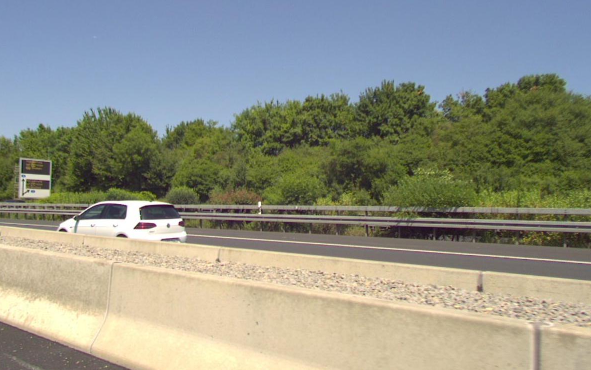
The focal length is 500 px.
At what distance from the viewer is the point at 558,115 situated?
40817 mm

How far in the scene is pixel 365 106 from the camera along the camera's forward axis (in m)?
52.2

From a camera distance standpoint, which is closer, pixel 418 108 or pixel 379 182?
pixel 379 182

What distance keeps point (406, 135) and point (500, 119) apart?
7.75 meters

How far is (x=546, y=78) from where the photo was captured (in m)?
47.5

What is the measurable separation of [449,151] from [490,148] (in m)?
3.12

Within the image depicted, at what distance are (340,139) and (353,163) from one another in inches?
405

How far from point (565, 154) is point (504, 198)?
80.2 ft

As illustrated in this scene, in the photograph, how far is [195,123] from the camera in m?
70.2

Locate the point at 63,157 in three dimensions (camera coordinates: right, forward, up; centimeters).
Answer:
(-3653, 7475, 426)

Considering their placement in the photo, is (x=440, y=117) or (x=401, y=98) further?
(x=440, y=117)

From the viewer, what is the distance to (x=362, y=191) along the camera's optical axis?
43.2 metres

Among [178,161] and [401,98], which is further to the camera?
[178,161]

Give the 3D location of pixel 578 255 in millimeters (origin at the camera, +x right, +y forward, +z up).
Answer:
(7271, 14019, -1768)

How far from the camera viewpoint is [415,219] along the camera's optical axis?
19002 millimetres

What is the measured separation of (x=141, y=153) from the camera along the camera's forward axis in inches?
2267

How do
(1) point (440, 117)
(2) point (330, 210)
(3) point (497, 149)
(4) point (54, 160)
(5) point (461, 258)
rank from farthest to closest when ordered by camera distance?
(4) point (54, 160)
(1) point (440, 117)
(3) point (497, 149)
(2) point (330, 210)
(5) point (461, 258)

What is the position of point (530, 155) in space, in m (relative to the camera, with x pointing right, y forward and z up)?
(17.49, 40.19, 2.13)

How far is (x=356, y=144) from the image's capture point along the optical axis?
43.2m

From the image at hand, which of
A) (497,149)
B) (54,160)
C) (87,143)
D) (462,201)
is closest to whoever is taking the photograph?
(462,201)

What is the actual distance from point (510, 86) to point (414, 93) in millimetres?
9665

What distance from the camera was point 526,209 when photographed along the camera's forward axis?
1722 centimetres

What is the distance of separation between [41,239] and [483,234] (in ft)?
48.7
